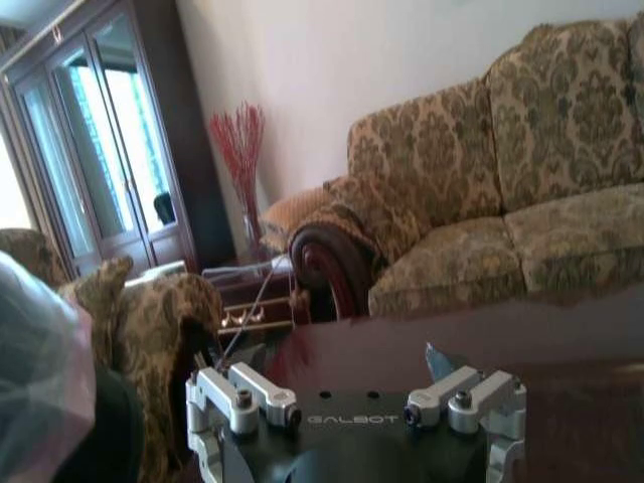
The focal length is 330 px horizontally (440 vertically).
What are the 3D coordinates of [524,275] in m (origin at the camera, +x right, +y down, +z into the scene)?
(0.631, 0.064, 1.030)

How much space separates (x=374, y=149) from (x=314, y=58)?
0.715m

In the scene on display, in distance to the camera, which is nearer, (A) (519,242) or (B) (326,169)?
(A) (519,242)

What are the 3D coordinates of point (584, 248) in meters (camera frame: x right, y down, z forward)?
(0.766, -0.001, 0.961)

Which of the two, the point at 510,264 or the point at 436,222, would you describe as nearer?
the point at 510,264

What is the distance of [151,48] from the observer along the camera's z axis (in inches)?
84.02

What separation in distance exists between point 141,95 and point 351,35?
4.721ft

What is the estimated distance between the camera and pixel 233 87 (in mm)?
2371

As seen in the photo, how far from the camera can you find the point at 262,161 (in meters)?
2.401

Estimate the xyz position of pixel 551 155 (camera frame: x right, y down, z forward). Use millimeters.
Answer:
(1006, -310, 1443)

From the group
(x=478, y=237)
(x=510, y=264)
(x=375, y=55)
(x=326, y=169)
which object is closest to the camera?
(x=510, y=264)

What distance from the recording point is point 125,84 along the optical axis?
2228 millimetres

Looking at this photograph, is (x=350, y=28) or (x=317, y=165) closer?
(x=350, y=28)

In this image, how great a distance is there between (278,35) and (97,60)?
4.179ft

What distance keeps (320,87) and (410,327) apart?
5.555 ft

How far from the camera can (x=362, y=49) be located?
6.528ft

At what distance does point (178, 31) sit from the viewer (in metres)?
2.361

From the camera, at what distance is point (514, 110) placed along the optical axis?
1.508 metres

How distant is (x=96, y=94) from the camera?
2318 mm

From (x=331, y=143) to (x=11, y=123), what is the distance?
272.3 centimetres

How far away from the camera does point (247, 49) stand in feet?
7.471

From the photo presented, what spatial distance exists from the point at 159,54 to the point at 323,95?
113.1 centimetres

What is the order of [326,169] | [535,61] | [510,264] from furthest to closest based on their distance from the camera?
[326,169] > [535,61] > [510,264]
